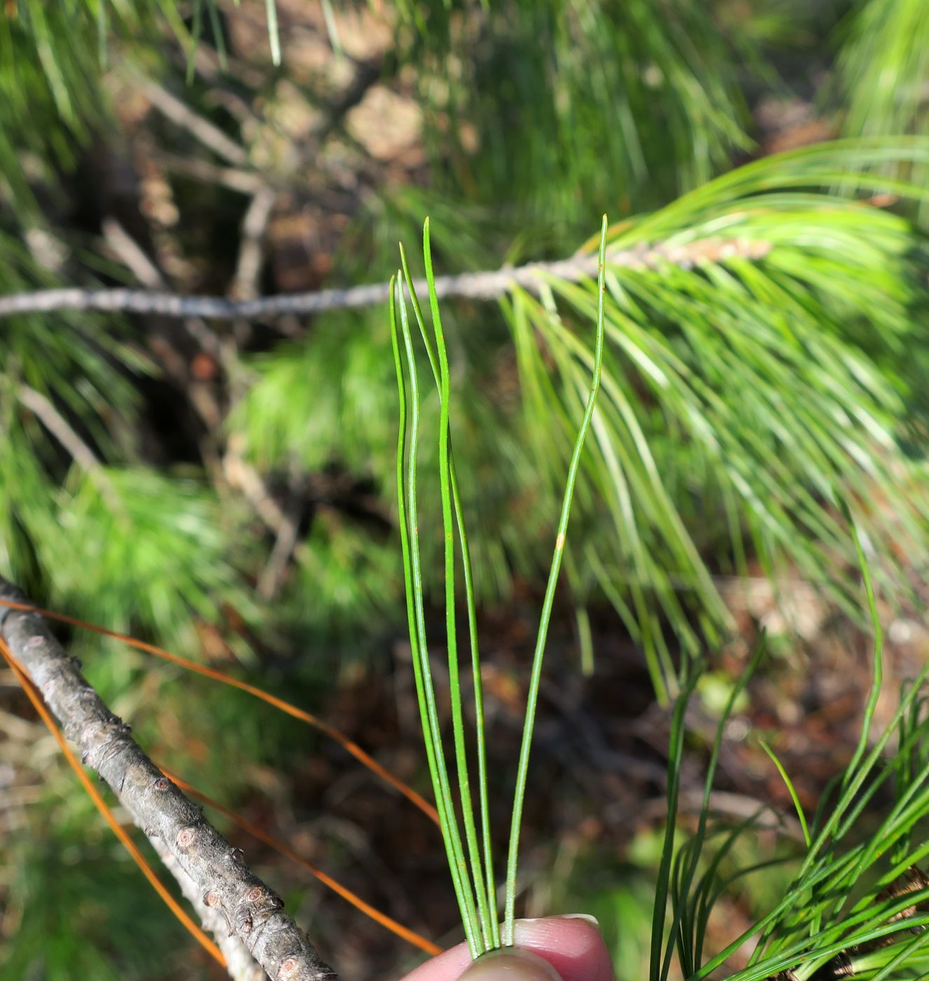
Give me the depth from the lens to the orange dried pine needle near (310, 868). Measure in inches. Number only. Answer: 8.5
